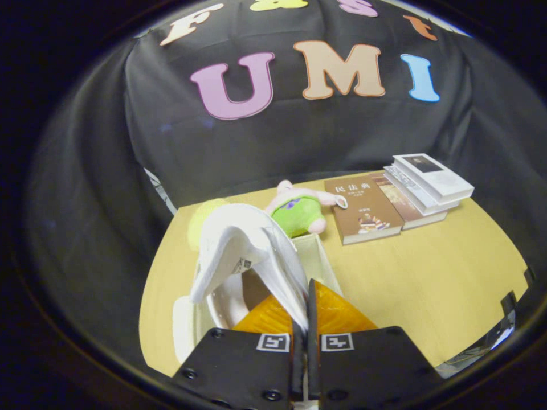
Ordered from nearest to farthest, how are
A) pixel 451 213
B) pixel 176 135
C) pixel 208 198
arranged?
pixel 451 213 < pixel 176 135 < pixel 208 198

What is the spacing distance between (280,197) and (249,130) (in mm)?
393

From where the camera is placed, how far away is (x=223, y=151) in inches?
28.75

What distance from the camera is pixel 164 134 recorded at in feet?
2.13

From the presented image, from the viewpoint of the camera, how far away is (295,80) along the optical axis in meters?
0.54

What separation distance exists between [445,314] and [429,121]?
0.90 meters

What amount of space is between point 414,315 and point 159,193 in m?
1.07

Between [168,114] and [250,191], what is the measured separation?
0.56 meters

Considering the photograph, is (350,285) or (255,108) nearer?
(350,285)

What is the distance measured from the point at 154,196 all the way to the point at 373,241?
912 mm

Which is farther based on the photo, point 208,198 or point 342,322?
point 208,198

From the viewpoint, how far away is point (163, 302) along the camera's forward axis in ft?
1.32

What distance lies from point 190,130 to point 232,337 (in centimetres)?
79.4

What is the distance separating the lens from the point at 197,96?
56.4cm

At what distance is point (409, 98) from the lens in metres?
0.52

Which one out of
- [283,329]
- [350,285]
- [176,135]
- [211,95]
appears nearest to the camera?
[283,329]

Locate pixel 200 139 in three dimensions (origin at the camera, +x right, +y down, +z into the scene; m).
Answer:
(-0.309, -0.307, 0.687)

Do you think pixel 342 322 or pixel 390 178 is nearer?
pixel 342 322

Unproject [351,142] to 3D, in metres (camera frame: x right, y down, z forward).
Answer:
(0.319, -0.309, 0.700)

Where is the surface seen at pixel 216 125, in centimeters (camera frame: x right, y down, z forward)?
(-23.9, -35.6, 65.5)

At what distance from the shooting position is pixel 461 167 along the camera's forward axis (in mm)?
632

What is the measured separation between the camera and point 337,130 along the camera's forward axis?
670 mm

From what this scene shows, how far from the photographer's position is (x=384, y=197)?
0.49 meters
